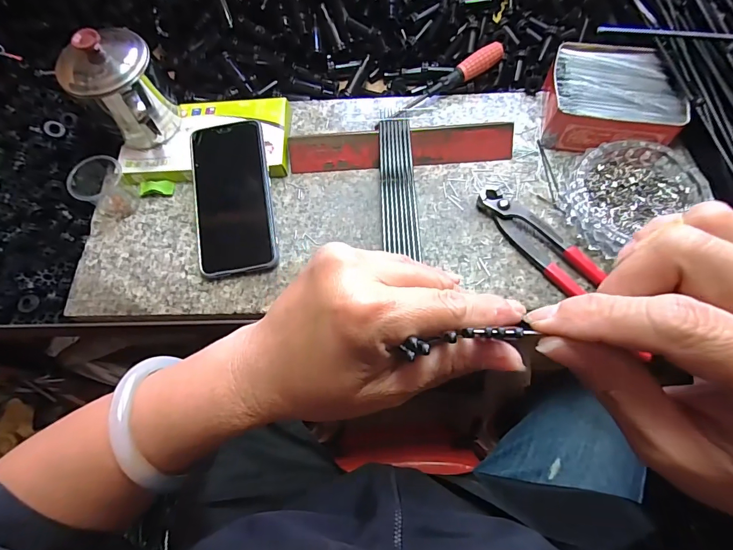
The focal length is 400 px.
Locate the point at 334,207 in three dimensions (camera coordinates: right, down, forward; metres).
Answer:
(-0.033, -0.070, 0.412)

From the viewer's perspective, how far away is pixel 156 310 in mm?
379

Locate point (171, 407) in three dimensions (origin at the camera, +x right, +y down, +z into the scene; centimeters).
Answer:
(-9.0, 6.1, 18.6)

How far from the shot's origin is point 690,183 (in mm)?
379

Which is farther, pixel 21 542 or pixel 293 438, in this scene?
pixel 293 438

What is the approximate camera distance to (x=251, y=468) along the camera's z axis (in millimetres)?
444

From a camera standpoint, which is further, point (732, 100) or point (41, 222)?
point (41, 222)

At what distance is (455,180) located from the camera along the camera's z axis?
1.370 feet

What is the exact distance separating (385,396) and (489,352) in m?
0.04

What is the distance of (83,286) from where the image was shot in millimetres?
393

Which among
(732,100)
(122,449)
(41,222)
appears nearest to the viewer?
(122,449)

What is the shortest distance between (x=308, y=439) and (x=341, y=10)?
51.0 cm

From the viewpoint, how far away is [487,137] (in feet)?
1.36

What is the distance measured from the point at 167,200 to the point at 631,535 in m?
0.58

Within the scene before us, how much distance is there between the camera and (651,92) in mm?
392

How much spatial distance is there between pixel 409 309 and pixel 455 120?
1.194 ft

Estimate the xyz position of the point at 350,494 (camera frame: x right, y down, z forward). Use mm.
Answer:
(-16, 220, 404)

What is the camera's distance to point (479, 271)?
37.7 centimetres

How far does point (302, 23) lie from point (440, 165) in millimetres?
250

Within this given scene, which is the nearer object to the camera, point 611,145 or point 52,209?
point 611,145

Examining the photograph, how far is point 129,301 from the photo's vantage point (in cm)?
38.3

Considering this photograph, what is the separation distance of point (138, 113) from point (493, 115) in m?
0.36

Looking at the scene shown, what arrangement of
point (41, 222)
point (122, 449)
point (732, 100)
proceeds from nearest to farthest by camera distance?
point (122, 449) < point (732, 100) < point (41, 222)
